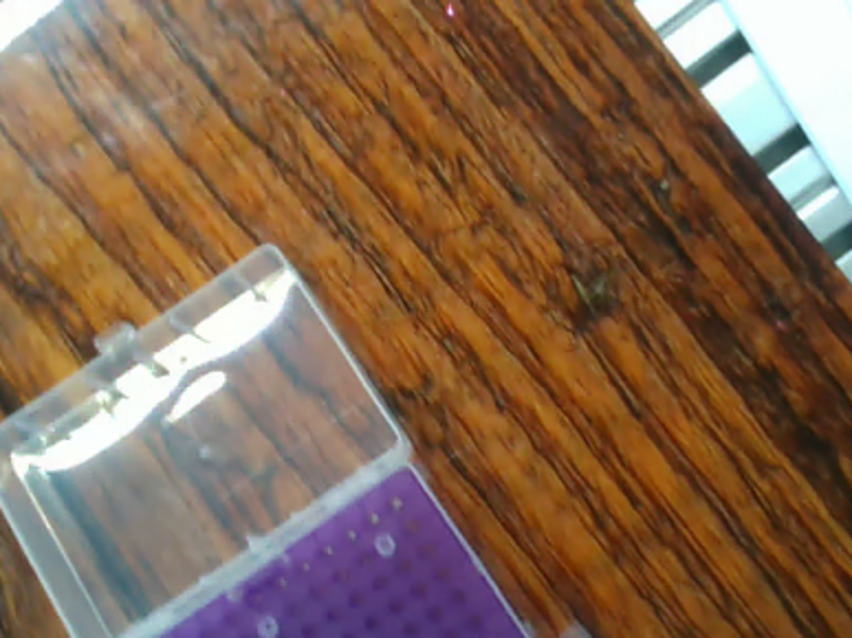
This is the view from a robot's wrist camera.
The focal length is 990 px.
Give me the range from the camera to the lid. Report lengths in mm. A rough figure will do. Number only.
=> 359
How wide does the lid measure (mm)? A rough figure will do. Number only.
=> 127
